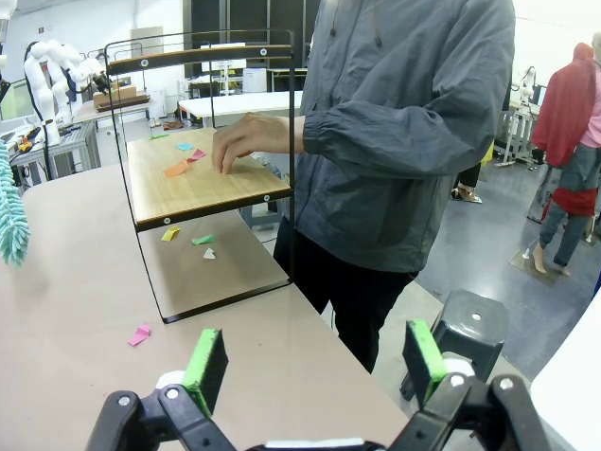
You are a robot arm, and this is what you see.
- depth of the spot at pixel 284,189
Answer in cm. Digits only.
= 44.7
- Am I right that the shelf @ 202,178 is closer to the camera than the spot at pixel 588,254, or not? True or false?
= True
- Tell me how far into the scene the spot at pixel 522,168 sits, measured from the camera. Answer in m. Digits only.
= 3.765
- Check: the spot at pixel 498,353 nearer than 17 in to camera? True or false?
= False
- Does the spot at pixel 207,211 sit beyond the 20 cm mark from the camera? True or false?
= True
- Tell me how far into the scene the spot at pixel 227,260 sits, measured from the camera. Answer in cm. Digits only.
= 58.4
